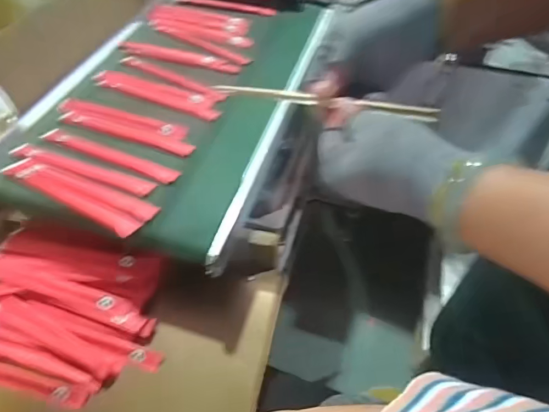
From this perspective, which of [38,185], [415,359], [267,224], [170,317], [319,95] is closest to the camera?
[319,95]

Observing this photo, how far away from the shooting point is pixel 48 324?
1.663 ft

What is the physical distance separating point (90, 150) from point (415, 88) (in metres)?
0.615

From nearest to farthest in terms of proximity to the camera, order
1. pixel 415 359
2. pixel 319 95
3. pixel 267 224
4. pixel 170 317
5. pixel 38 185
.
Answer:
pixel 319 95 < pixel 38 185 < pixel 170 317 < pixel 267 224 < pixel 415 359

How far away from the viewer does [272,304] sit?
538 millimetres

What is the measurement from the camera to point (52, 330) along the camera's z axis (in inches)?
19.79

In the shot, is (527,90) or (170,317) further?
(527,90)

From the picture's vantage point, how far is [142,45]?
756mm

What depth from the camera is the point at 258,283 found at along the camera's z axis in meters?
0.572

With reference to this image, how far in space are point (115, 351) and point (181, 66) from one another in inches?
20.25

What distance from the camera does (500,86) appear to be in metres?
0.714

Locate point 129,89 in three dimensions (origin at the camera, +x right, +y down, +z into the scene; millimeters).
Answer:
(-257, -206, 655)

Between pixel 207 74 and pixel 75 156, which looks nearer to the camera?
pixel 75 156

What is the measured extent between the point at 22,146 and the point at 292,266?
0.701m

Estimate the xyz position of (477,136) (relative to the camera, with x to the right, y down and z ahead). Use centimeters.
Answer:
(45.1, -15.4, 81.9)

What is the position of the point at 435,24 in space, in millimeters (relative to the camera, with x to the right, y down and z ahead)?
(137, -155, 316)

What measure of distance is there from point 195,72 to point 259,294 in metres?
0.425

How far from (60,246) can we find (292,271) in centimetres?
62.4

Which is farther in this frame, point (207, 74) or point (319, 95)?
point (207, 74)

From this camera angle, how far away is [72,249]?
560 millimetres

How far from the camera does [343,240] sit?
112.6cm

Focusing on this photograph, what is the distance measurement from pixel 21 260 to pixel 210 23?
0.593 m

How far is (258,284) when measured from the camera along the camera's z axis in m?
0.570
